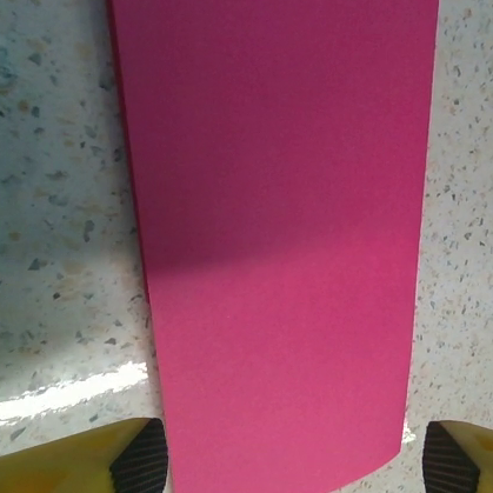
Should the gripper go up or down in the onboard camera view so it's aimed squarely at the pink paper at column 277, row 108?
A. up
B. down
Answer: A
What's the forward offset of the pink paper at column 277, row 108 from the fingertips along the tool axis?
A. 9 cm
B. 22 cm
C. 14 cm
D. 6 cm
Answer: D
